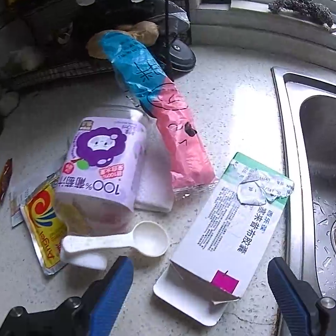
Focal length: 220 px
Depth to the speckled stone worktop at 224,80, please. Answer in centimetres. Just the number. 26.6
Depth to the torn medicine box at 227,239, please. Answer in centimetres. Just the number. 14.6
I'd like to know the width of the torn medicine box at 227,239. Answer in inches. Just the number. 2.1
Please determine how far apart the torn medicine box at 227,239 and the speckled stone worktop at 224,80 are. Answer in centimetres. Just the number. 22.8
